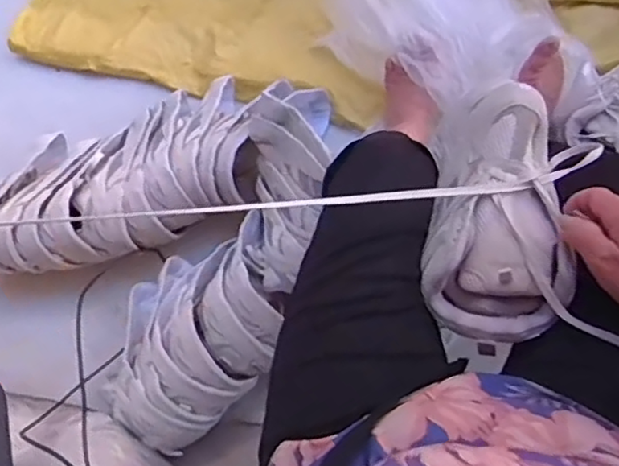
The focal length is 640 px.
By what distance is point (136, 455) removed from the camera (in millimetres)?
845

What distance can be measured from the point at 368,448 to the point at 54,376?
2.482ft

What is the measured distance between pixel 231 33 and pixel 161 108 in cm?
19.4

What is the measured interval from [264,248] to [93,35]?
1.609 ft

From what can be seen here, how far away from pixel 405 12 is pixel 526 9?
25.5cm

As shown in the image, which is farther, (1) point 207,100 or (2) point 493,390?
(1) point 207,100

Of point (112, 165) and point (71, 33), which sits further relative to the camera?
point (71, 33)

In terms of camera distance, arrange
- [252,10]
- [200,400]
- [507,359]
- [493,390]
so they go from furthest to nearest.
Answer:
[252,10] > [200,400] > [507,359] > [493,390]

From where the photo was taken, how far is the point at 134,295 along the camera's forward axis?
94.7cm

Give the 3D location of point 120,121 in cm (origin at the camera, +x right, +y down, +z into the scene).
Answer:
(-29.7, -17.5, 101.2)

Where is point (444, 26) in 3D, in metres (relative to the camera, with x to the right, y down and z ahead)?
(0.201, -0.305, 0.941)

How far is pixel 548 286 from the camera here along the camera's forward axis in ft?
1.721

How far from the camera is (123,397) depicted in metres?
0.857

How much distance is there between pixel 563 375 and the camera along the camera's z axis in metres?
0.554

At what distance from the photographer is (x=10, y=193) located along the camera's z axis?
0.944 meters

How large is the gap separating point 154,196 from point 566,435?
619mm

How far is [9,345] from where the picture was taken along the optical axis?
40.95 inches

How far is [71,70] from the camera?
3.486ft

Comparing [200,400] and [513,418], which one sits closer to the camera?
[513,418]

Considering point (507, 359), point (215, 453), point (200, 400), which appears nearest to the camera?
point (507, 359)

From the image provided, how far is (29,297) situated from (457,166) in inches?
30.09

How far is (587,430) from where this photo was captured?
1.453ft

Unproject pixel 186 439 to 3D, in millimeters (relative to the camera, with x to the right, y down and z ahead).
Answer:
(-169, 282, 880)
